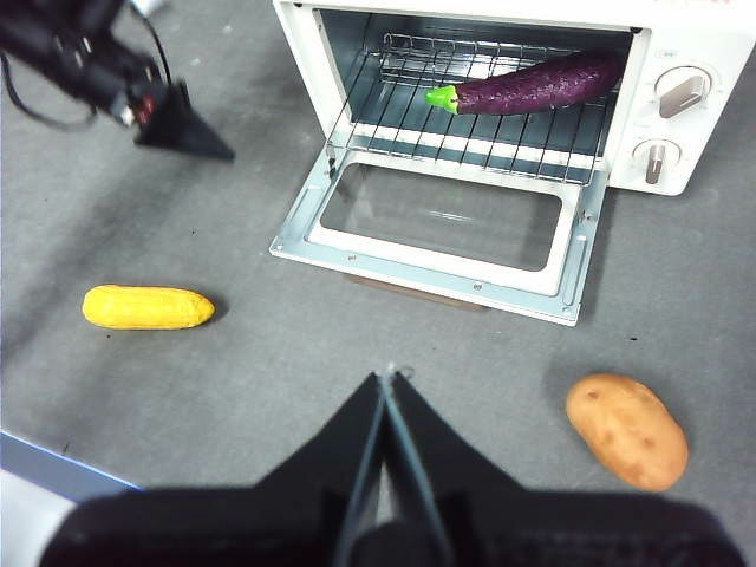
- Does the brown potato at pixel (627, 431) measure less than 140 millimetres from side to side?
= Yes.
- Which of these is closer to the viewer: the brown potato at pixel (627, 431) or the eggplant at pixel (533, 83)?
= brown potato
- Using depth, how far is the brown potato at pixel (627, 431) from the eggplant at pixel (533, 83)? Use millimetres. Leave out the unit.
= 295
